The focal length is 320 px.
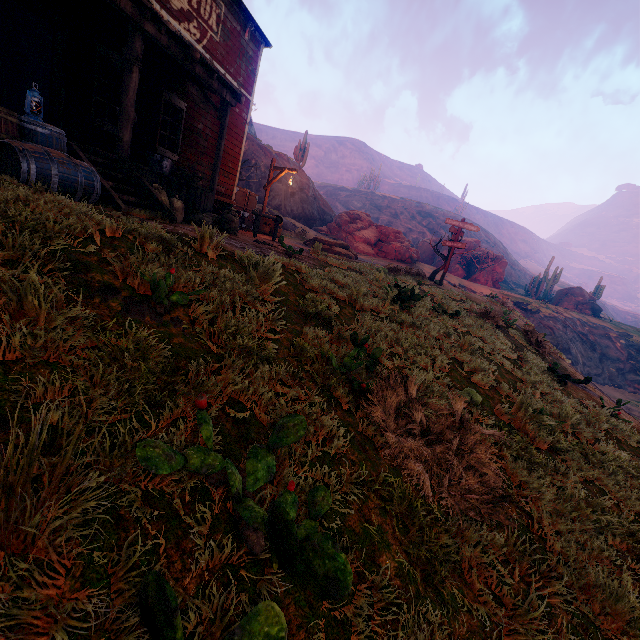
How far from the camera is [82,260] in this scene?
98.0 inches

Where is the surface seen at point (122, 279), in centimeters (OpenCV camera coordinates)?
(-163, -33, 264)

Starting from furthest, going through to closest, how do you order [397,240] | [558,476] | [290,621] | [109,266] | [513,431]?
1. [397,240]
2. [513,431]
3. [558,476]
4. [109,266]
5. [290,621]

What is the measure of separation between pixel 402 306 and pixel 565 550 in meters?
4.44

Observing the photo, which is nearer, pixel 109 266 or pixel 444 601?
pixel 444 601

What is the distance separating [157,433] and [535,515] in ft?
9.88

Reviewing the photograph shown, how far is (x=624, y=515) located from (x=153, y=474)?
4.23 metres

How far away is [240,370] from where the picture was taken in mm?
2459

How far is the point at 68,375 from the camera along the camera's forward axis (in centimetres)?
167

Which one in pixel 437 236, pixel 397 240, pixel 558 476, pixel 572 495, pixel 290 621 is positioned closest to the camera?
pixel 290 621

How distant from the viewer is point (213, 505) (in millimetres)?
1470

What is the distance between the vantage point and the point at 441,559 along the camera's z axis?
5.98 ft

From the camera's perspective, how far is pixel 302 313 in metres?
4.15

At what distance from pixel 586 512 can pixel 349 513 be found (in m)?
2.39

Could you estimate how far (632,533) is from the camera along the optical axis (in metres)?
2.99

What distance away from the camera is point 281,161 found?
1232 inches

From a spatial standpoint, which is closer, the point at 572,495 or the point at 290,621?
the point at 290,621

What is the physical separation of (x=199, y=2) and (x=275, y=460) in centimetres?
1306

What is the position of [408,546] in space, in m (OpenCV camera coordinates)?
(0.51, 1.30, 1.83)

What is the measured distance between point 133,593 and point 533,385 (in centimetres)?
660

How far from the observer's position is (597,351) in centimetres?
3111

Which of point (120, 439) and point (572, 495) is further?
point (572, 495)

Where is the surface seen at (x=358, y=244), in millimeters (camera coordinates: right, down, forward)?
(3382, -6632, 28109)
